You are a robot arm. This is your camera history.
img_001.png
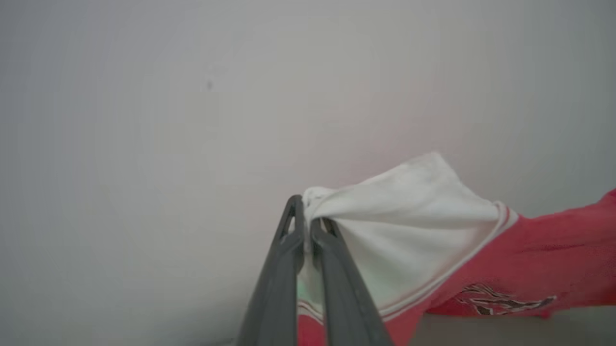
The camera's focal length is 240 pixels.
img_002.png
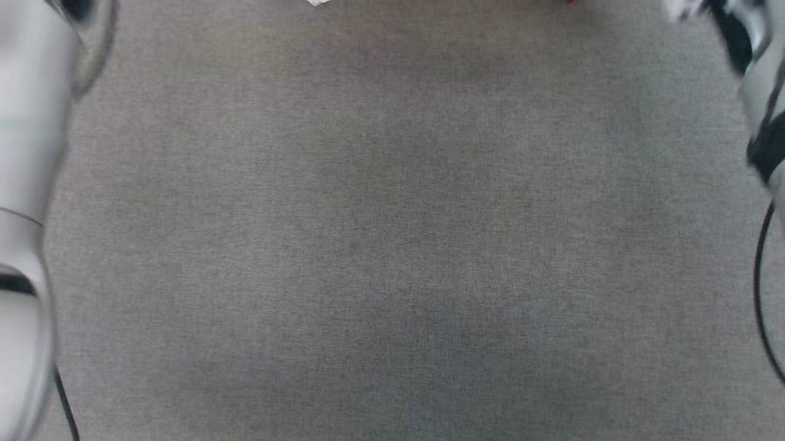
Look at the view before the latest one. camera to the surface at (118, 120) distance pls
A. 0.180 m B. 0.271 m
B. 0.271 m

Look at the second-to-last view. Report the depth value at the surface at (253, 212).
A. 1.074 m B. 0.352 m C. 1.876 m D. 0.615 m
B. 0.352 m

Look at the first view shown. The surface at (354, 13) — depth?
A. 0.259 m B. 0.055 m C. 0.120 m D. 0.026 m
A. 0.259 m

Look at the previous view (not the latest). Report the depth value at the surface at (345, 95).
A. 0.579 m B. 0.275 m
B. 0.275 m

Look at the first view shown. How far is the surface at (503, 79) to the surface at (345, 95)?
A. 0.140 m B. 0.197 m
B. 0.197 m

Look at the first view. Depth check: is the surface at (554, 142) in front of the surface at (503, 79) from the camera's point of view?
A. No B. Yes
A. No

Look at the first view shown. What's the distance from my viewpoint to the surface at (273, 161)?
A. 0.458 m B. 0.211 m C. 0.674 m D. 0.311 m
D. 0.311 m

